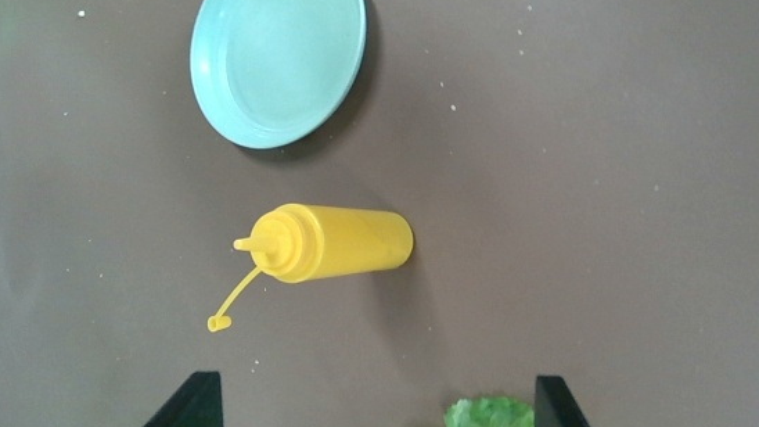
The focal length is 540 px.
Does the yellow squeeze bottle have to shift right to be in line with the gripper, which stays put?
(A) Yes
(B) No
(A)
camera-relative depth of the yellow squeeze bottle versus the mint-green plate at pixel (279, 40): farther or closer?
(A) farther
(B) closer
(B)
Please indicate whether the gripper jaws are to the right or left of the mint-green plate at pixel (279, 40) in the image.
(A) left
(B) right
(B)
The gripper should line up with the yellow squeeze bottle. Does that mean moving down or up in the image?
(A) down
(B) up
(B)
